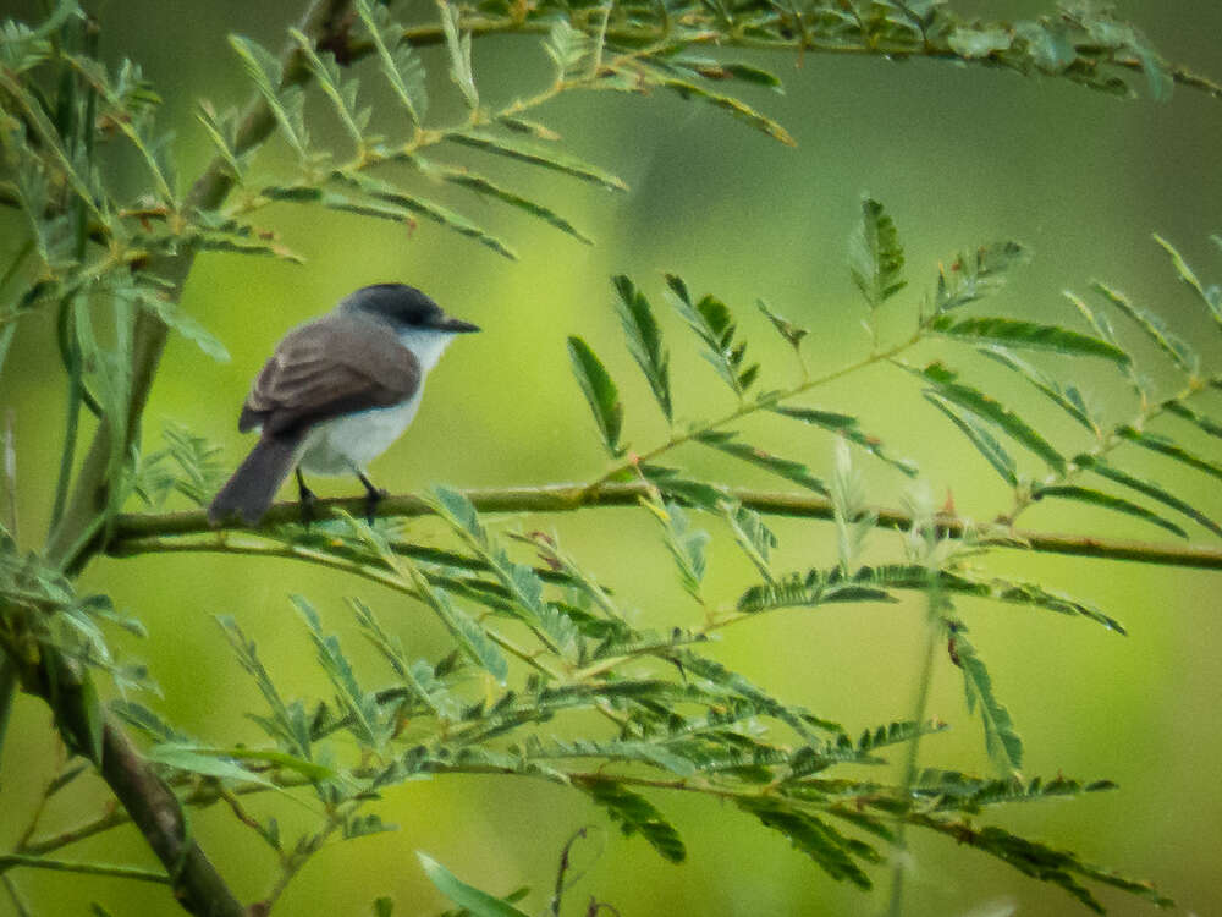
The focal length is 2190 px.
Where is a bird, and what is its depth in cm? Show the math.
Position in the image: (337, 396)
Opposite edges: (215, 523), (428, 298)
Size in the image = √((428 − 215)² + (523 − 298)²) = 310 px
Actual size ≈ 11.3 cm
Depth = focal length × actual size ÷ size in the image = 2190 × 11.3 ÷ 310 = 79.8 cm
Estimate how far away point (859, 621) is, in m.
0.971
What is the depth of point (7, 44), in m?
0.448
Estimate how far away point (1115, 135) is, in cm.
106.1
